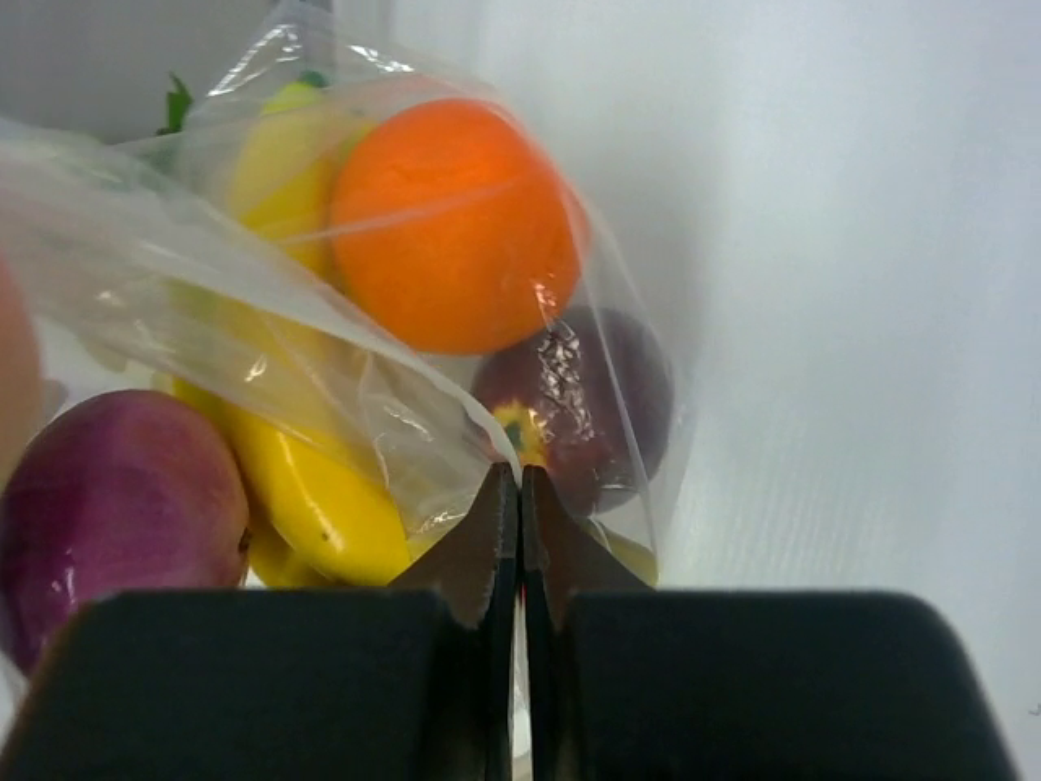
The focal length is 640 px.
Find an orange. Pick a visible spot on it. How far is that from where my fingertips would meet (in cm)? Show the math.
Where the fingertips would meet: pixel (519, 480), depth ~ 14.9 cm
Orange: pixel (457, 244), depth ~ 17.3 cm
Ahead = object depth - fingertip depth = 17.3 - 14.9 = 2.4 cm
Right of the fingertips ~ -1.7 cm
Down from the fingertips ~ -6.1 cm
Total distance = sqrt(ahead**2 + right**2 + down**2) = sqrt(2.4**2 + (-1.7)**2 + (-6.1)**2) = 6.8 cm
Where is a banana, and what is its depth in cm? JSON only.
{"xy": [334, 516], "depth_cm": 17.6}
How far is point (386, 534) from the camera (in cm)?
17.8
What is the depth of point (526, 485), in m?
0.13
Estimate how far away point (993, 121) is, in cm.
26.8
